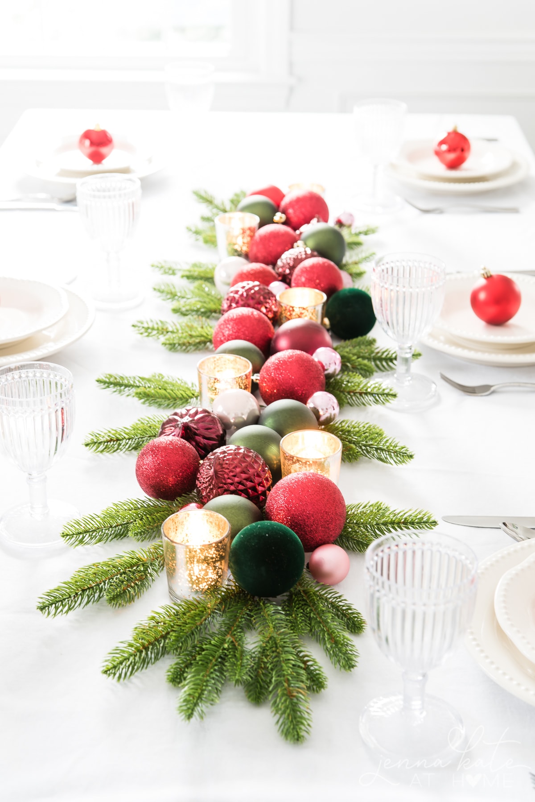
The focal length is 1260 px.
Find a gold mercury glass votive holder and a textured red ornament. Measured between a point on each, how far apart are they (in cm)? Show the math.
Gold mercury glass votive holder: pixel (195, 551), depth ≈ 112.8 cm
Textured red ornament: pixel (308, 508), depth ≈ 120.3 cm
Offset in the image plane ≈ 10.9 cm
Depth offset = 120.3 − 112.8 = 7.5 cm
Distance = √(offset in the image plane² + depth offset²) = √(10.9² + 7.5²) = 13.2 cm
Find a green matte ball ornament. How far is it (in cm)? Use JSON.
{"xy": [266, 558], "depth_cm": 112.3}
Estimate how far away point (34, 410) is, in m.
1.220
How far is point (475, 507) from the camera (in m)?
1.336
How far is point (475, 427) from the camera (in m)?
1.494
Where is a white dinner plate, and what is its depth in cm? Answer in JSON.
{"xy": [468, 171], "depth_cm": 228.9}
